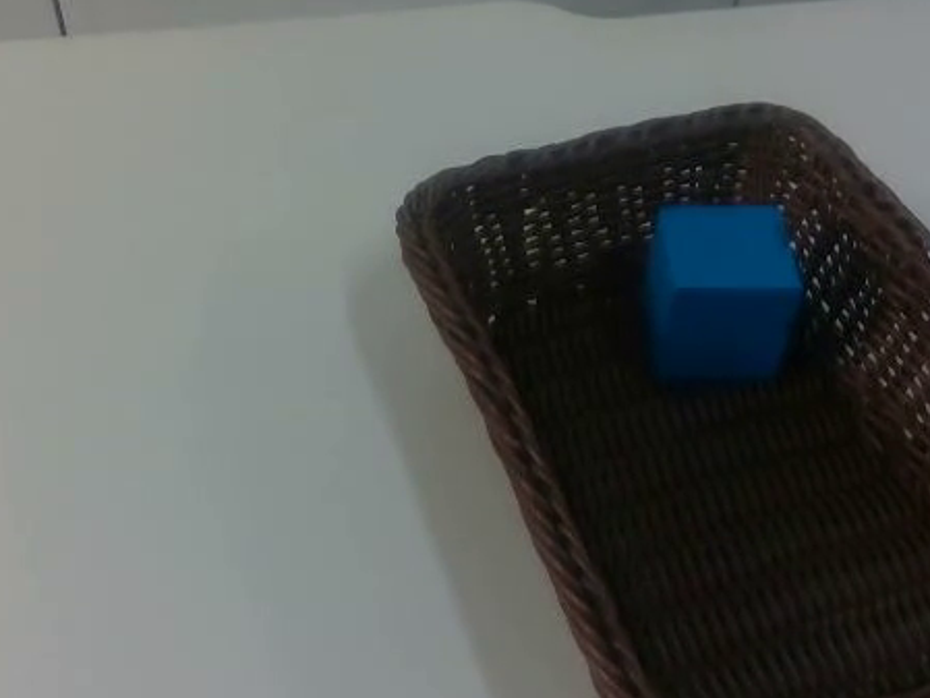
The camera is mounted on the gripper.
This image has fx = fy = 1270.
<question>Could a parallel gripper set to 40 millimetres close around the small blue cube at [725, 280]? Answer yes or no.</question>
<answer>No</answer>
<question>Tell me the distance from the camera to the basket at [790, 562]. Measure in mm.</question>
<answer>I'd estimate 471 millimetres.</answer>
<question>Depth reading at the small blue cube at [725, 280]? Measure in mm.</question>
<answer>It's roughly 488 millimetres from the lens.</answer>
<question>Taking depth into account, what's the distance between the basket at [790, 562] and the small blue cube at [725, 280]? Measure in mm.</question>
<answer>About 109 millimetres, straight-line.</answer>
